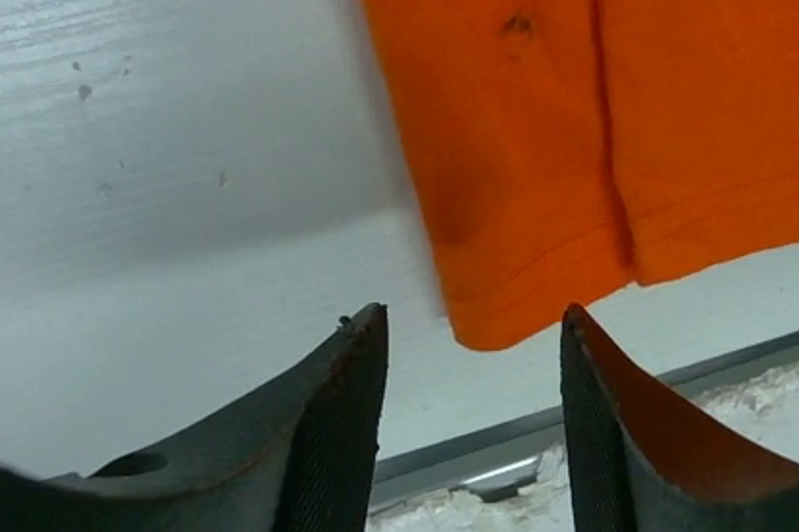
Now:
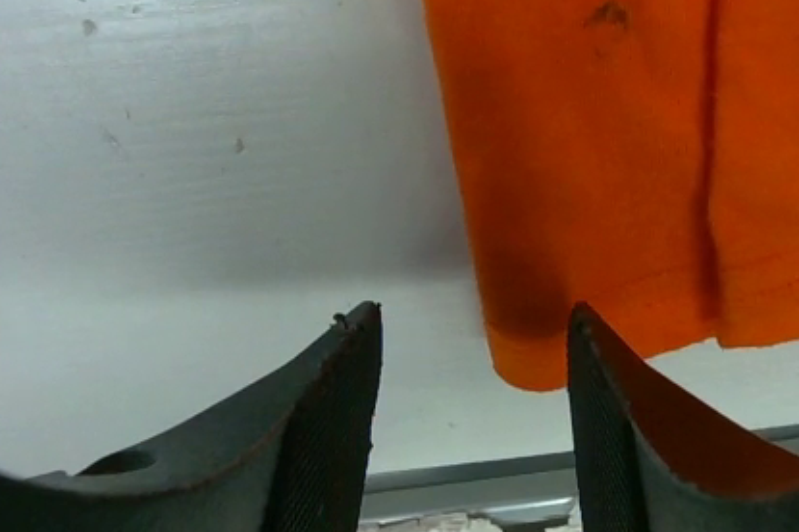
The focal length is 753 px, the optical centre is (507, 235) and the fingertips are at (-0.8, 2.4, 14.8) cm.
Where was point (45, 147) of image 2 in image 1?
[45, 203]
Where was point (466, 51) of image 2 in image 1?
[409, 69]
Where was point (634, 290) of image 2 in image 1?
[565, 250]
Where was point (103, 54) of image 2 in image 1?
[98, 114]
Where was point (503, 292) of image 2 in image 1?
[458, 266]
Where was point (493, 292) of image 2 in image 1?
[450, 268]
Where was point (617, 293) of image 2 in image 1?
[551, 256]
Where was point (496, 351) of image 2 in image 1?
[455, 320]
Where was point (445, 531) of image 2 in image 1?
[431, 507]
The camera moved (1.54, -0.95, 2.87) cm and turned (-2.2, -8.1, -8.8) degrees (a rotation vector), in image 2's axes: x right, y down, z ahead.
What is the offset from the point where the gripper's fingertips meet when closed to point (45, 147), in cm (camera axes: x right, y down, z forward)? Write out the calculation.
Match in image 1: (45, 203)
Lens distortion: small
With the camera's turn undone = (45, 203) rotated by (2.2, 8.1, 8.8) degrees = (190, 119)
Parallax in x = 190 − 45 = 145 px
Pixels from centre = 190 − 507 = -317 px
Depth = (focal length × move right − pixels from centre × move ahead) ÷ parallax = (753 × 1.54 − (-317) × 2.87) ÷ 145 = (1159.62 − (-909.79)) ÷ 145 = 2069.41 ÷ 145 = 14.3 cm
Right of the camera = (x − centre x) × depth ÷ focal length = (45 − 507) × 14.3 ÷ 753 = -8.8 cm
Down from the camera = (y − centre y) × depth ÷ focal length = (147 − 235) × 14.3 ÷ 753 = -1.7 cm
Offset = (right, down, depth) − fingertips = (-8.8, -1.7, 14.3) − (-0.8, 2.4, 14.8) = (-8.0, -4.1, -0.5) cm
Between the fingers? no
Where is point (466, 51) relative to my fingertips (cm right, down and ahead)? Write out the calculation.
Match in image 1: (409, 69)
Lens distortion: small
With the camera's turn undone = (409, 69) rotated by (2.2, 8.1, 8.8) degrees = (544, 35)
Parallax in x = 544 − 466 = 78 px
Pixels from centre = 544 − 507 = 37 px
Depth = (focal length × move right − pixels from centre × move ahead) ÷ parallax = (753 × 1.54 − 37 × 2.87) ÷ 78 = (1159.62 − 106.19) ÷ 78 = 1053.43 ÷ 78 = 13.5 cm
Right of the camera = (x − centre x) × depth ÷ focal length = (466 − 507) × 13.5 ÷ 753 = -0.7 cm
Down from the camera = (y − centre y) × depth ÷ focal length = (51 − 235) × 13.5 ÷ 753 = -3.3 cm
Offset = (right, down, depth) − fingertips = (-0.7, -3.3, 13.5) − (-0.8, 2.4, 14.8) = (0.1, -5.7, -1.3) cm
Between the fingers? no
